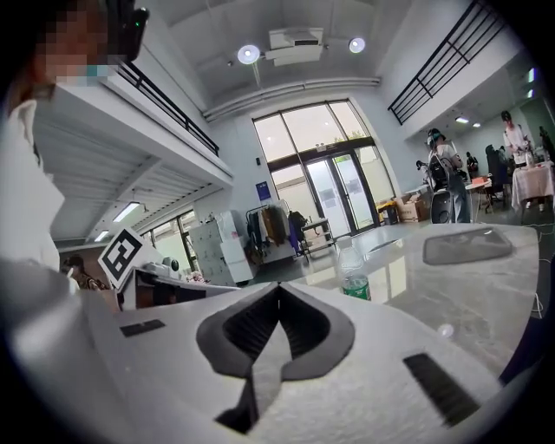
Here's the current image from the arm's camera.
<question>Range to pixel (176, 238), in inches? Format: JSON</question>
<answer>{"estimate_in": 146.3}</answer>
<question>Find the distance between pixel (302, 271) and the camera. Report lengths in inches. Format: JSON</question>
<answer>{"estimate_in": 95.6}</answer>
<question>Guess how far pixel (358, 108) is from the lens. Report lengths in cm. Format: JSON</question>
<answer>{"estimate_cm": 309.9}</answer>
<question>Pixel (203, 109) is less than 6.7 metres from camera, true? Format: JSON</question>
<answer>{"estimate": true}</answer>
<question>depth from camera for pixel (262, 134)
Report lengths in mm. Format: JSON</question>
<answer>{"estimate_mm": 3558}</answer>
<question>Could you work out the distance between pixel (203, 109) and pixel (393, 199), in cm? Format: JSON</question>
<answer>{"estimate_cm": 618.1}</answer>
